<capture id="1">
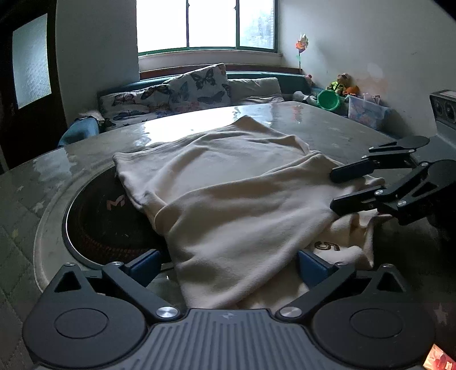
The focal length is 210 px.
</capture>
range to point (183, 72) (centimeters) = 195.2
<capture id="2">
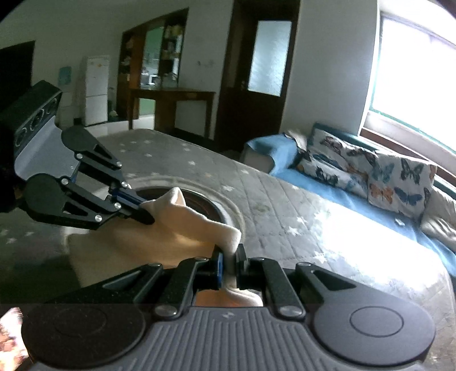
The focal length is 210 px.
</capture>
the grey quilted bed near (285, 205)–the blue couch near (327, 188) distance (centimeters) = 110.0
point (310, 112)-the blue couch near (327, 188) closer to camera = blue couch near (327, 188)
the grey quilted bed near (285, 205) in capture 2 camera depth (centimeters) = 44.7
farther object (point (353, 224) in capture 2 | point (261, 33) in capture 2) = point (261, 33) in capture 2
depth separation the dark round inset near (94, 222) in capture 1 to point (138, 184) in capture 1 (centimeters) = 4.9
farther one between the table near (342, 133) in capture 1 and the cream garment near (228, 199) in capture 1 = table
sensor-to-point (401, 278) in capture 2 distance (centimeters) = 27.6
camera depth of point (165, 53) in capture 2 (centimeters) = 279.3
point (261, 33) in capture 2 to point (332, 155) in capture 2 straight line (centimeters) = 185.1
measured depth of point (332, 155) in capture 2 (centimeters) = 153.5
